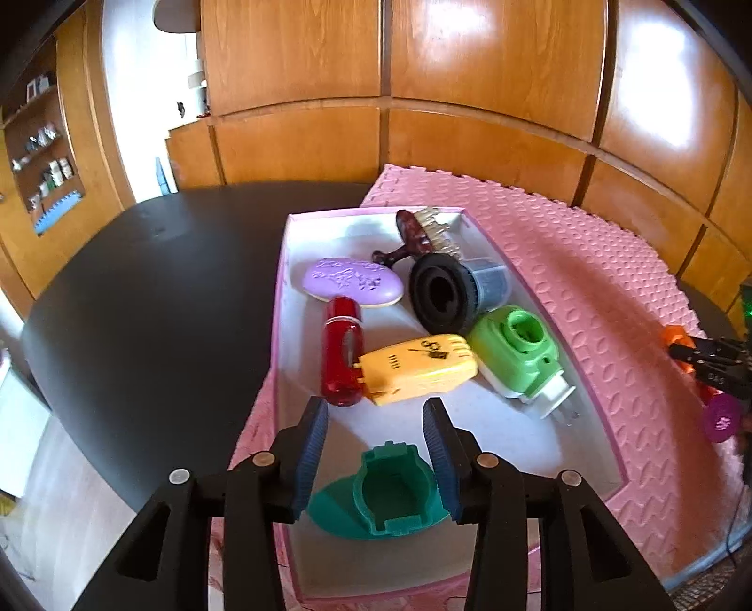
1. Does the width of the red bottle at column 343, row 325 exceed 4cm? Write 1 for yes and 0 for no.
0
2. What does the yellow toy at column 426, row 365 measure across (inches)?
1.3
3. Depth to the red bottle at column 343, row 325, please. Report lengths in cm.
17.7
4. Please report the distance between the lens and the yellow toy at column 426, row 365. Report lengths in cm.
15.2
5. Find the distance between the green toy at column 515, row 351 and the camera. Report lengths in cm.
15.4
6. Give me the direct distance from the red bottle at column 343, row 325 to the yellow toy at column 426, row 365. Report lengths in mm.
57
